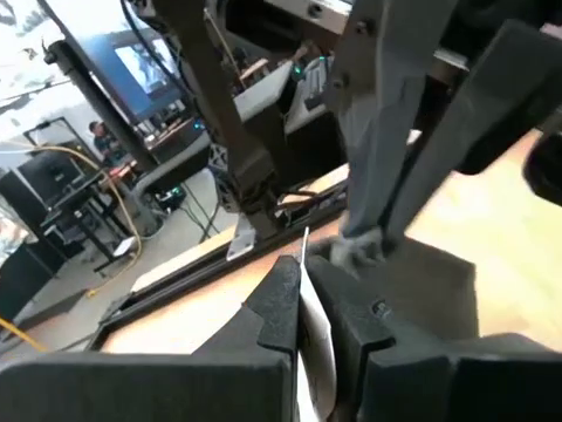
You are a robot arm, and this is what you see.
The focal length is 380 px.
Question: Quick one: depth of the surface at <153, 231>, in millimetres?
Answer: 5082 mm.

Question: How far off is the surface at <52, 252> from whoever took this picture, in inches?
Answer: 210.8 in.

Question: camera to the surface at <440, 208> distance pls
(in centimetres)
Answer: 44.9 cm.

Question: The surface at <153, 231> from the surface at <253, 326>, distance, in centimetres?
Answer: 530.9 cm.

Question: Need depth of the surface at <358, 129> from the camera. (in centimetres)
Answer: 13.5 cm.

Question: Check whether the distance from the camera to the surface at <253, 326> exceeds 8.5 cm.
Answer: Nope.

